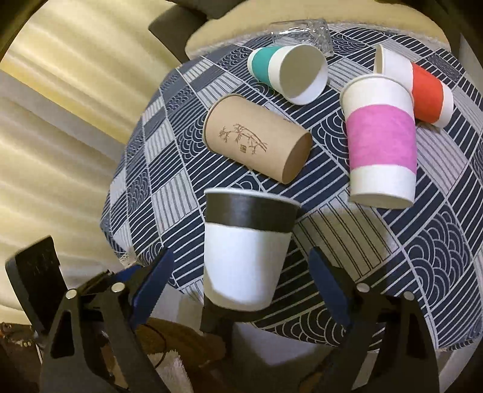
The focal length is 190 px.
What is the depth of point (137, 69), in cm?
69.6
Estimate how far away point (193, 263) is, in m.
0.197
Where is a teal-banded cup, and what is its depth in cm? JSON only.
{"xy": [295, 70], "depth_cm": 15.3}
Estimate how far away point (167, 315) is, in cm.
72.9
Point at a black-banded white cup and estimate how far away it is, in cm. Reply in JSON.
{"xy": [249, 225], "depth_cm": 11.1}
